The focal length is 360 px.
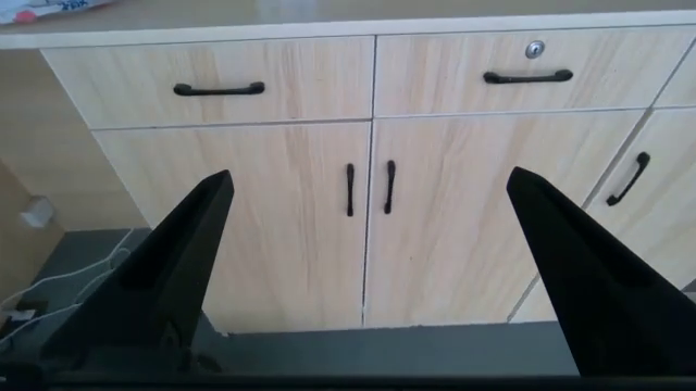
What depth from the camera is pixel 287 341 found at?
104.2 cm

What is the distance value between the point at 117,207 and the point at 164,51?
3.565 feet

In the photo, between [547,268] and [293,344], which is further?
[293,344]

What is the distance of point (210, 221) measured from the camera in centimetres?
10.2

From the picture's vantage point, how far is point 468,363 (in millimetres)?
1007

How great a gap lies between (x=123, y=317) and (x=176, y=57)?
41.4 centimetres

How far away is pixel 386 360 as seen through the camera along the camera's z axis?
39.84 inches

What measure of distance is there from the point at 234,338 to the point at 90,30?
90.8 centimetres

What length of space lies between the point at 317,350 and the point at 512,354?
0.567 meters

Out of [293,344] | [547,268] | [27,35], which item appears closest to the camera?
[547,268]

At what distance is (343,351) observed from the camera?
102.6 cm

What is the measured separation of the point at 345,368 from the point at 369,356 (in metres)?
0.075

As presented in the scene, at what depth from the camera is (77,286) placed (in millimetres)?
1143

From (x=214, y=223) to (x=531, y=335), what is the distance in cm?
119.0

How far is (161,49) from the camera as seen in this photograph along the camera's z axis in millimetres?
397

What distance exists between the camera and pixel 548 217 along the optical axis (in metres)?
0.098

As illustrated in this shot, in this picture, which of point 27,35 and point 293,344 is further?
point 293,344

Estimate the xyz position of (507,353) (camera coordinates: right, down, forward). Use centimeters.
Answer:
(46.4, 45.8, 102.2)

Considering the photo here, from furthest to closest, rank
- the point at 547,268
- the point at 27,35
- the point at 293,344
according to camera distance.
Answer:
the point at 293,344
the point at 27,35
the point at 547,268

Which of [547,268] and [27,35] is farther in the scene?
[27,35]

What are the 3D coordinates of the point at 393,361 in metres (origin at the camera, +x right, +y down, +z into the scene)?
(0.132, 0.474, 1.010)

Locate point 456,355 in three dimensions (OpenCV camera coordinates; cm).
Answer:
(31.5, 46.2, 101.8)

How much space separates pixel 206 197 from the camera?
0.103m
